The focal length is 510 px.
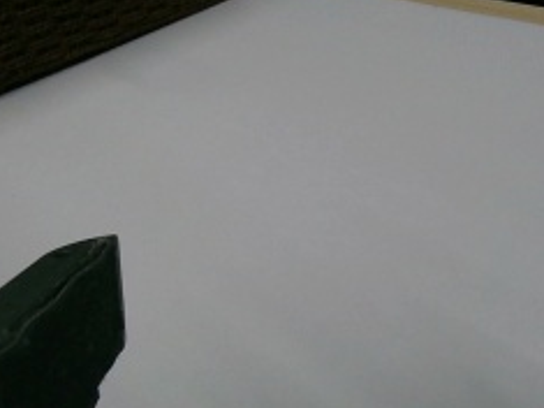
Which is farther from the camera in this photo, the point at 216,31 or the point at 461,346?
the point at 216,31

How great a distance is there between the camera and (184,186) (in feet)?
0.947

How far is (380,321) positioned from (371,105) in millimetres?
173

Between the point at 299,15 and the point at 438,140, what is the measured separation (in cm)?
23.4

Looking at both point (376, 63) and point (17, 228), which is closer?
point (17, 228)

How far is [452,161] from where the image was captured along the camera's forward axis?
27.4 cm

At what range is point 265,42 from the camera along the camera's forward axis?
431mm

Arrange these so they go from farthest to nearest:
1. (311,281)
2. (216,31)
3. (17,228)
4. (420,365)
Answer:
1. (216,31)
2. (17,228)
3. (311,281)
4. (420,365)

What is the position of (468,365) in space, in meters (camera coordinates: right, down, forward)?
(0.073, 0.059, 0.180)

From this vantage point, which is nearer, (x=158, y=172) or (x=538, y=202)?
(x=538, y=202)

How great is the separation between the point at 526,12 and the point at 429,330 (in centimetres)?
39.8

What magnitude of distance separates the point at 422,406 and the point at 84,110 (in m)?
0.312

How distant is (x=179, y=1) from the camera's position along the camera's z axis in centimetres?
48.3

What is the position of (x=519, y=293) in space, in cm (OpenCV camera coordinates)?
(10.2, 3.7, 20.1)

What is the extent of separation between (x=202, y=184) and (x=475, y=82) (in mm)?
197

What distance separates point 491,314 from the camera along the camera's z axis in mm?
195

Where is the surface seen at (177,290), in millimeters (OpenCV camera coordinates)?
(-42, 39, 228)

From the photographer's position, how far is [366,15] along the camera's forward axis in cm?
45.1

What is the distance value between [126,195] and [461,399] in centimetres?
20.4

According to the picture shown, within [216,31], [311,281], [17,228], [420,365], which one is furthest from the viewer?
[216,31]

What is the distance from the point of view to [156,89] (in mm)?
388

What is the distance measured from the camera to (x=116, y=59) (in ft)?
1.450

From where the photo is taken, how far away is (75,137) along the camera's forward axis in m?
0.347
